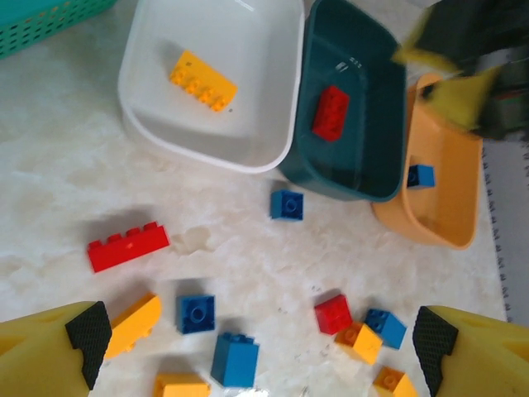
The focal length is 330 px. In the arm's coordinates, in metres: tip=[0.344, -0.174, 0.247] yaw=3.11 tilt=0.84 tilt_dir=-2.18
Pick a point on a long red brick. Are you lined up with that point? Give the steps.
Long red brick: at (128, 246)
Spot straight below the gripper: (125, 286)
Error right in the image ~ -0.005 m
Error up in the image ~ 0.034 m
Image right, in the arm's axes = (cos(yaw), sin(yaw)) = (cos(3.11), sin(3.11)) = (-1.000, 0.032)
Image up, in the arm's axes = (-sin(yaw), cos(yaw)) = (-0.032, -1.000)
Move = error right * image right + error up * image up = -0.005 * (-1.000, 0.032) + 0.034 * (-0.032, -1.000) = (0.004, -0.034) m
Goal = tip + move = (0.344, -0.174) + (0.004, -0.034) = (0.348, -0.208) m
Length of the move = sqrt(0.004**2 + (-0.034)**2) = 0.034 m
Lined up (within 0.02 m)? 0.034 >= 0.02, so no
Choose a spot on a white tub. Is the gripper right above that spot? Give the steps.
White tub: at (136, 99)
Spot straight below the gripper: (125, 286)
Error right in the image ~ -0.008 m (as if seen from straight overhead; perspective puts the point's pixel right of the landing spot)
Error up in the image ~ 0.177 m
Image right, in the arm's axes = (cos(yaw), sin(yaw)) = (cos(3.11), sin(3.11)) = (-1.000, 0.032)
Image up, in the arm's axes = (-sin(yaw), cos(yaw)) = (-0.032, -1.000)
Move = error right * image right + error up * image up = -0.008 * (-1.000, 0.032) + 0.177 * (-0.032, -1.000) = (0.002, -0.177) m
Goal = tip + move = (0.344, -0.174) + (0.002, -0.177) = (0.346, -0.351) m
Length of the move = sqrt(0.002**2 + (-0.177)**2) = 0.177 m
Lined up (within 0.02 m)? 0.177 >= 0.02, so no
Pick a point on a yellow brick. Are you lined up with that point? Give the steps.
Yellow brick: at (203, 79)
Spot straight below the gripper: (125, 286)
Error right in the image ~ 0.049 m
Error up in the image ~ 0.200 m
Image right, in the arm's axes = (cos(yaw), sin(yaw)) = (cos(3.11), sin(3.11)) = (-1.000, 0.032)
Image up, in the arm's axes = (-sin(yaw), cos(yaw)) = (-0.032, -1.000)
Move = error right * image right + error up * image up = 0.049 * (-1.000, 0.032) + 0.200 * (-0.032, -1.000) = (-0.055, -0.198) m
Goal = tip + move = (0.344, -0.174) + (-0.055, -0.198) = (0.289, -0.372) m
Length of the move = sqrt((-0.055)**2 + (-0.198)**2) = 0.205 m
Lined up (within 0.02 m)? 0.205 >= 0.02, so no
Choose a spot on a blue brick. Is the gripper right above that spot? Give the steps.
Blue brick: at (420, 176)
Spot straight below the gripper: (125, 286)
Error right in the image ~ 0.378 m
Error up in the image ~ 0.151 m
Image right, in the arm's axes = (cos(yaw), sin(yaw)) = (cos(3.11), sin(3.11)) = (-1.000, 0.032)
Image up, in the arm's axes = (-sin(yaw), cos(yaw)) = (-0.032, -1.000)
Move = error right * image right + error up * image up = 0.378 * (-1.000, 0.032) + 0.151 * (-0.032, -1.000) = (-0.383, -0.139) m
Goal = tip + move = (0.344, -0.174) + (-0.383, -0.139) = (-0.039, -0.313) m
Length of the move = sqrt((-0.383)**2 + (-0.139)**2) = 0.407 m
Lined up (within 0.02 m)? 0.407 >= 0.02, so no
